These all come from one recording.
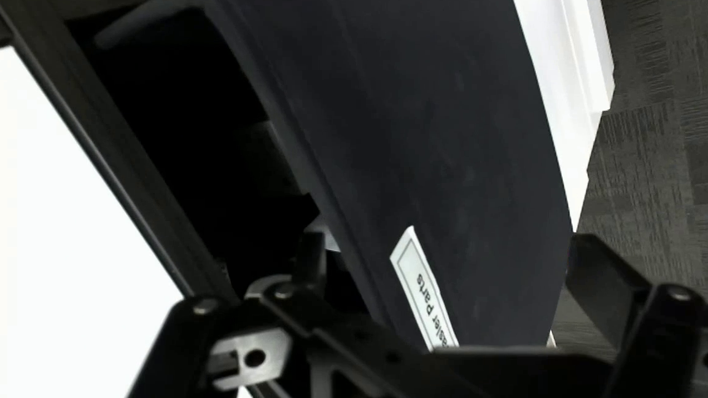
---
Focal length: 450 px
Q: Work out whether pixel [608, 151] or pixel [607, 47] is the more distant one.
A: pixel [608, 151]
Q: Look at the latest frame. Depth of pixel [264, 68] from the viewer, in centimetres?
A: 15.3
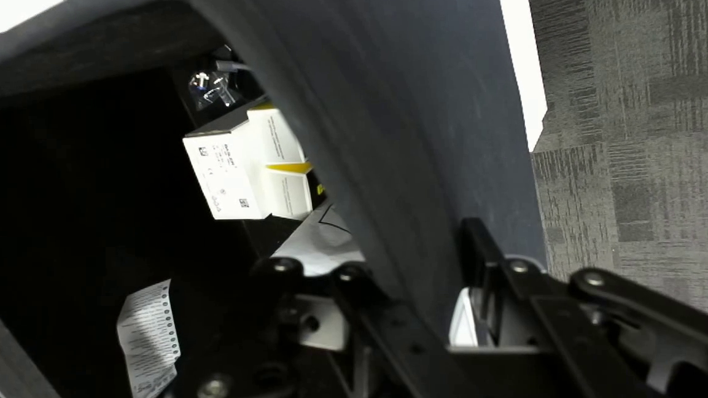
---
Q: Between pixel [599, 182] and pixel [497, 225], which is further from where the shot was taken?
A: pixel [599, 182]
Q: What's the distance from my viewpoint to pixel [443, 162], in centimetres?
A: 17.3
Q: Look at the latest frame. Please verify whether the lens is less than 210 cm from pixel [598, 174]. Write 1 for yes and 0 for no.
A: 1
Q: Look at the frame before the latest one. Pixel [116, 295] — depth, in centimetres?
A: 16.7
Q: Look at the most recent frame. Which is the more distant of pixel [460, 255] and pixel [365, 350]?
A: pixel [460, 255]
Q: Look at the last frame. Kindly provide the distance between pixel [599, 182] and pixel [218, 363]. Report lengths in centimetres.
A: 143.9
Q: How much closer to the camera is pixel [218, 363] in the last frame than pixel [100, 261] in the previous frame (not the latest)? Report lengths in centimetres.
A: 7.5
